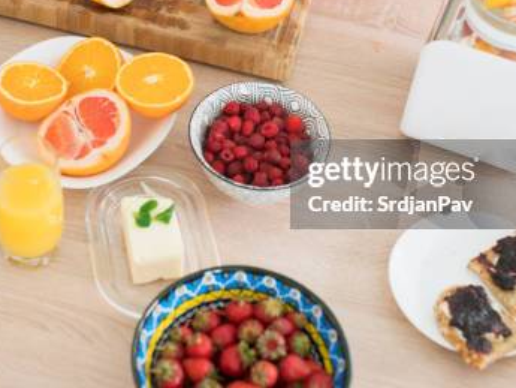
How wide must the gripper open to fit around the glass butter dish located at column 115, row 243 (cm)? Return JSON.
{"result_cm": 12.2}
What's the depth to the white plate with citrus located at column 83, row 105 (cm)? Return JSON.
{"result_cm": 149.1}
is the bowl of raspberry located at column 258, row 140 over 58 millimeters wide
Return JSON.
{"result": true}
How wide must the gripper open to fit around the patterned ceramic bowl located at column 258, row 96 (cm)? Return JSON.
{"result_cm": 13.8}
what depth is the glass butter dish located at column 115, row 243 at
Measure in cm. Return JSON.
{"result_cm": 143.4}
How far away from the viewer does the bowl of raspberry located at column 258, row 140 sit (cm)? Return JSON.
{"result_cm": 146.6}
